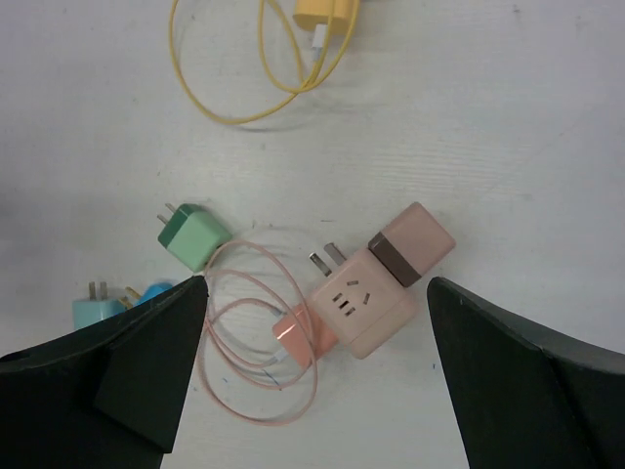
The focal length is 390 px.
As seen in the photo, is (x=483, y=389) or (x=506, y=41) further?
(x=506, y=41)

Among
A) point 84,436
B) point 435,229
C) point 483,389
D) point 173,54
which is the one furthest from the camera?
point 173,54

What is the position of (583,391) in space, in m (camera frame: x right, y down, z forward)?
(0.043, 0.024, 0.061)

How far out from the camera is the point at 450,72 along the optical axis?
287 millimetres

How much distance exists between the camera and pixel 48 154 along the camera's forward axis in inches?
14.45

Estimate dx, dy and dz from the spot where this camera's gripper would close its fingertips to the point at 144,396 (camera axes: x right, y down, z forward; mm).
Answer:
(-44, 22, -52)

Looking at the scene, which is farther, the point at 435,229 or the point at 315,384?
the point at 315,384

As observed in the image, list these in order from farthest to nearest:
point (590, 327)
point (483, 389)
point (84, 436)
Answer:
point (590, 327)
point (483, 389)
point (84, 436)

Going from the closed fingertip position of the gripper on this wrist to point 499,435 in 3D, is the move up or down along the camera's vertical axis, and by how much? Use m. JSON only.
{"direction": "down", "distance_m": 0.029}

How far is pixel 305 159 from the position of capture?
31.4 cm

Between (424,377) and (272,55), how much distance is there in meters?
0.288

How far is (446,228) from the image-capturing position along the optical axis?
0.293 m

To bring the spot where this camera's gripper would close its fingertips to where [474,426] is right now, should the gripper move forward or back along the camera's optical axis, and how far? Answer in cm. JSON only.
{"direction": "back", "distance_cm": 4.4}

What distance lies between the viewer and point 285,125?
31.6cm

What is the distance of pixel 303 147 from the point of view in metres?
0.314

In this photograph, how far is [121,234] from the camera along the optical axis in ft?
1.161

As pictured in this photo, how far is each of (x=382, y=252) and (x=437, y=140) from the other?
0.340 feet

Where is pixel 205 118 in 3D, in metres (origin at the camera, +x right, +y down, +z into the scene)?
(-0.099, -0.105, 0.330)

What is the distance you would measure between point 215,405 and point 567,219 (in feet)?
1.069

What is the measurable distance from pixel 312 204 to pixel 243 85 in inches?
4.60

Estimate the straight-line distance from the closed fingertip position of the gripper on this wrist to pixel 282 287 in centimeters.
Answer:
17.8

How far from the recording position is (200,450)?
350mm

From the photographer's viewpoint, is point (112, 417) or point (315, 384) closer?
point (112, 417)

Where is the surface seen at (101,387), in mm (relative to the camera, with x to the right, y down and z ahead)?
(-45, 30, 79)

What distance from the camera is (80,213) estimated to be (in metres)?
0.363

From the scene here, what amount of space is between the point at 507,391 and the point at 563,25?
0.292m
